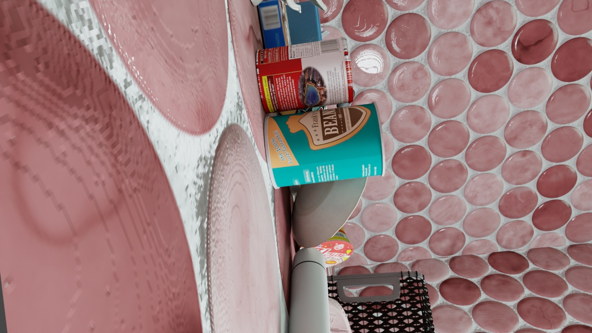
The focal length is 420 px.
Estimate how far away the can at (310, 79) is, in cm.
56.5
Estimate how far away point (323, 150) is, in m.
0.52
